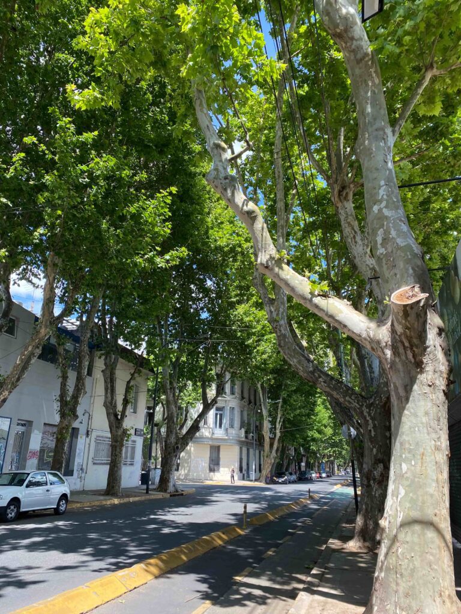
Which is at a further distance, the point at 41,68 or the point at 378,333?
the point at 41,68

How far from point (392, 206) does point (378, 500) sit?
687 cm

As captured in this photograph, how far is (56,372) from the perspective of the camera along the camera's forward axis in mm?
21547

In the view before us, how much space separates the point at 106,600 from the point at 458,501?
25.8 ft

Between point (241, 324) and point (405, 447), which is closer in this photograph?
point (405, 447)

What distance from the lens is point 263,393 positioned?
3947cm

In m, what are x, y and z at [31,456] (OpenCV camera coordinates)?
(-8.47, 6.35, 19.25)

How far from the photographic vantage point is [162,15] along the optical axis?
7.77 m

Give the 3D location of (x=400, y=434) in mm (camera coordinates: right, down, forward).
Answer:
(1545, 1162, 4121)

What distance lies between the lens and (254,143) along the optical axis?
11.9m

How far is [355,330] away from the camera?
476 cm

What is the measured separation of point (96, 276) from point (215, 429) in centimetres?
3442

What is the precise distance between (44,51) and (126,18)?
24.4 ft

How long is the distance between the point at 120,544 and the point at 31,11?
513 inches

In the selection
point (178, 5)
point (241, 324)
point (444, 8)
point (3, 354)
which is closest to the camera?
point (444, 8)

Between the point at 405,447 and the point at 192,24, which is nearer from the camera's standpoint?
the point at 405,447

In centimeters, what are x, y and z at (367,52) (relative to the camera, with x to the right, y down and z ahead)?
(160, -297, 527)

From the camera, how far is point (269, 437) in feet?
147

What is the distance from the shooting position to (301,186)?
13.6 metres

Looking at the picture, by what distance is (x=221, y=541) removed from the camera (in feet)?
32.9

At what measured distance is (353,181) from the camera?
9.18 m

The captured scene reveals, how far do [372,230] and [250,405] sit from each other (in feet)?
157

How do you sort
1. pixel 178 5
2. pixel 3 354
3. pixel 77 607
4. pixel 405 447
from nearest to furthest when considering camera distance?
pixel 405 447, pixel 77 607, pixel 178 5, pixel 3 354
